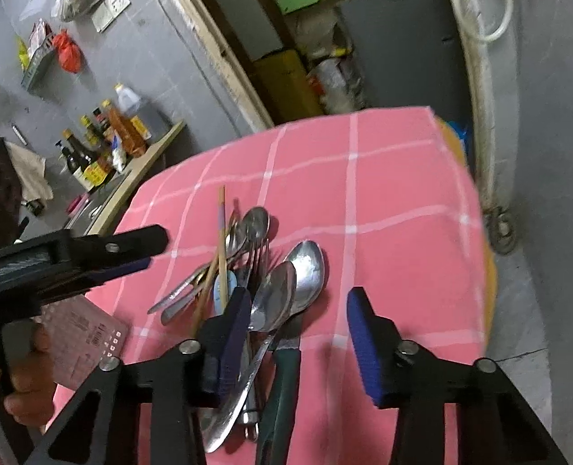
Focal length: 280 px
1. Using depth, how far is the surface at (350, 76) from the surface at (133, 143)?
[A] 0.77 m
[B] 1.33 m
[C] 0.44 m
B
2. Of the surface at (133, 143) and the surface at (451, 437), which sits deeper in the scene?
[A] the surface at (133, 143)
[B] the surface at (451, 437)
A
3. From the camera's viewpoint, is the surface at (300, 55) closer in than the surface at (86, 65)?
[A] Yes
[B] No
B
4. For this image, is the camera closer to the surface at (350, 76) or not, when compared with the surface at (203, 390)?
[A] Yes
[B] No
B
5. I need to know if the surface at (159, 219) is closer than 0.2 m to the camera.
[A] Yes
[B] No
B
